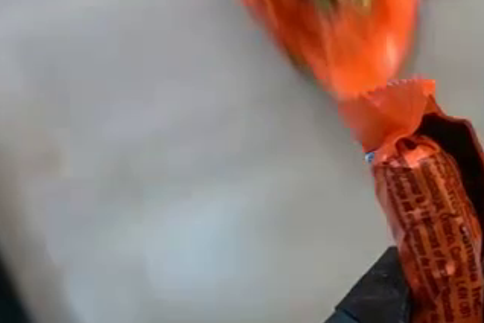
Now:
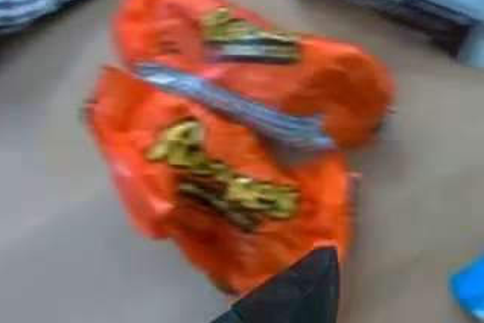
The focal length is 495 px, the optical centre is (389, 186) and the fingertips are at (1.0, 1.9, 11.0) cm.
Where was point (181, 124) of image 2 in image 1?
out of view
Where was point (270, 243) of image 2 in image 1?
[345, 25]
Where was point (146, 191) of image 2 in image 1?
out of view
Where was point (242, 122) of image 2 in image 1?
out of view
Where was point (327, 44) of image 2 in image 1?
out of view
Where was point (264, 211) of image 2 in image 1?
out of view
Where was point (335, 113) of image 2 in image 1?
out of view
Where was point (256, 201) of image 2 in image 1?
out of view
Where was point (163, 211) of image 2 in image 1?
out of view
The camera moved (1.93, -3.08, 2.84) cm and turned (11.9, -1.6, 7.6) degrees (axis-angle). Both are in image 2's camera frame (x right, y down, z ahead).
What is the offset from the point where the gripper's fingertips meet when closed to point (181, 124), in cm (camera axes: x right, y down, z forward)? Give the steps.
Match in image 1: out of view, so can't triangulate
Depth ≈ 13.4 cm
Right of the camera = (x - centre x) * depth / focal length = (181 - 389) * 13.4 / 495 = -5.6 cm
Down from the camera = (y - centre y) * depth / focal length = (124 - 186) * 13.4 / 495 = -1.7 cm
Offset = (right, down, depth) - fingertips = (-5.6, -1.7, 13.4) - (1.0, 1.9, 11.0) = (-6.6, -3.6, 2.4) cm
Would the fingertips close on that exact spot? no
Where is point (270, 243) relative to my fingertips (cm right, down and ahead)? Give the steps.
Match in image 1: (345, 25)
Lens distortion: small
Without the rotation = (345, 25) rotated by (-11.9, 1.6, -7.6) degrees = (347, 139)
Disparity in y = 139 - 243 = -104 px
Pixels from centre = 139 - 186 = -47 px
Depth = (focal length * move down - pixels from centre * move ahead) / disparity = (495 * (-3.08) - (-47) * 2.84) / (-104) = (-1524.6 - (-133.48)) / (-104) = -1391.12 / (-104) = 13.4 cm
Right of the camera = (x - centre x) * depth / focal length = (270 - 389) * 13.4 / 495 = -3.2 cm
Down from the camera = (y - centre y) * depth / focal length = (243 - 186) * 13.4 / 495 = 1.5 cm
Offset = (right, down, depth) - fingertips = (-3.2, 1.5, 13.4) - (1.0, 1.9, 11.0) = (-4.2, -0.4, 2.4) cm
Would the fingertips close on that exact spot? no
